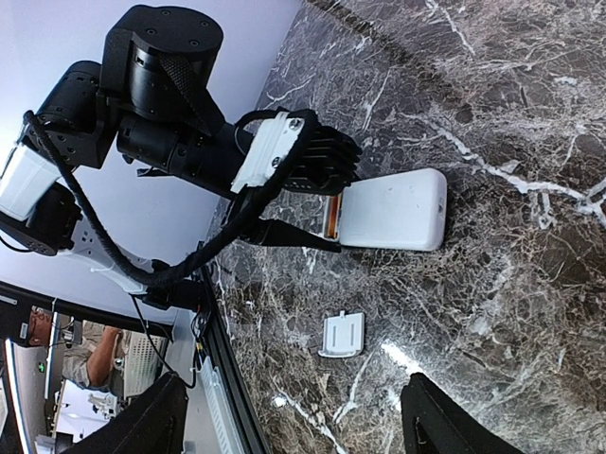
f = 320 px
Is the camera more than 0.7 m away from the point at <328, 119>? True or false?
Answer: False.
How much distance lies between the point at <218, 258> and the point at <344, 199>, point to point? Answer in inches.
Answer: Looks like 16 in.
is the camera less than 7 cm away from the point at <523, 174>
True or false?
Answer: False.
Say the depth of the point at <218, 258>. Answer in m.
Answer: Approximately 0.63 m.
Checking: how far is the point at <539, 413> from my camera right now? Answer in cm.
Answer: It's roughly 11 cm from the lens.
